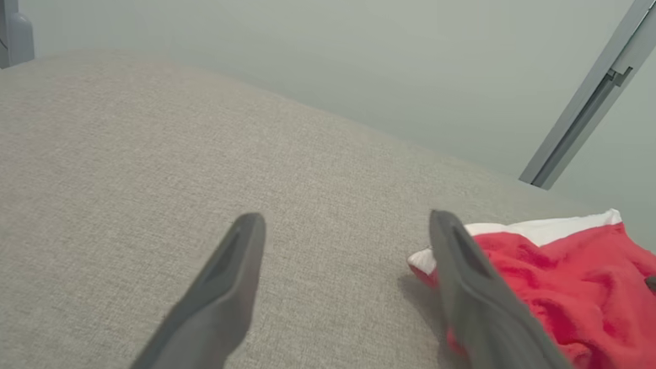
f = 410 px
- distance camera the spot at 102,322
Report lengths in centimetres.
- The depth is 19.0 centimetres.
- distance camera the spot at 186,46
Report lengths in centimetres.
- The depth is 72.9 centimetres.
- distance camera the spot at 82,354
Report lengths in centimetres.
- The depth is 17.7 centimetres.
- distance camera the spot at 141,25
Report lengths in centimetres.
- The depth is 72.1 centimetres.
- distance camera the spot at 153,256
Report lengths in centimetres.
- The depth is 22.5 centimetres.
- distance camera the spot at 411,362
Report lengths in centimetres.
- The depth is 21.1 centimetres.
